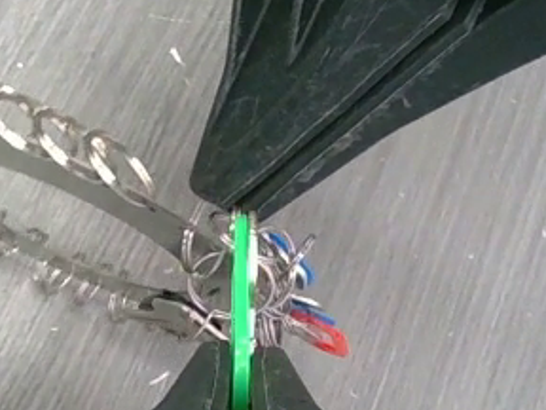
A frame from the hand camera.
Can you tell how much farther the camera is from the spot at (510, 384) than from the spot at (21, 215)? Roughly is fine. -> 9 centimetres
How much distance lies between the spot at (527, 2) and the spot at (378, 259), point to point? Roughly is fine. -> 27 centimetres
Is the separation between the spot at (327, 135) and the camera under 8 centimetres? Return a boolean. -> False
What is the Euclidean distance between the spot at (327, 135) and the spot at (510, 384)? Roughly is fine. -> 31 centimetres
